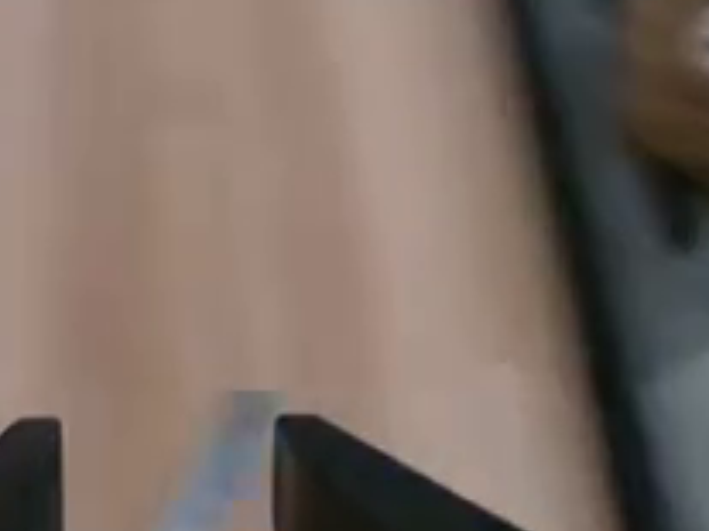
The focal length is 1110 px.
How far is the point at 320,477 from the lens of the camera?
9.3cm

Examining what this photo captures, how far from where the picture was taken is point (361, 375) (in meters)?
0.442

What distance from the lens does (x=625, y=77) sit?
209.4 cm

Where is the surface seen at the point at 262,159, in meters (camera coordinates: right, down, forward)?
(-0.039, -0.043, 0.462)

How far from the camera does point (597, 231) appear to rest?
21.02 inches

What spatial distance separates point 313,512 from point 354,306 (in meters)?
0.361

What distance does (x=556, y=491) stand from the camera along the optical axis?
474 millimetres

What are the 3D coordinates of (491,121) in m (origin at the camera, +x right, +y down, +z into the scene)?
(0.060, -0.067, 0.554)

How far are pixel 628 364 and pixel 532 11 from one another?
18.6 centimetres

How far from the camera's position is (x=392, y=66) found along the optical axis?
0.533 metres

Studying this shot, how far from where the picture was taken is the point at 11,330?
0.362m

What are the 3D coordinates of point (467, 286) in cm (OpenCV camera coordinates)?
(4.4, 0.9, 49.7)

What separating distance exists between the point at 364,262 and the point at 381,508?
384 mm

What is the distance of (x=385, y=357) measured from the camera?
17.83 inches

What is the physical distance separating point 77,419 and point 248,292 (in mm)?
92

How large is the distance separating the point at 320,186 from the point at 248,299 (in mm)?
71

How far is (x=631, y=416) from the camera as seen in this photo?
496 mm

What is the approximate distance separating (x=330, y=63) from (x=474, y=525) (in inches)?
17.33
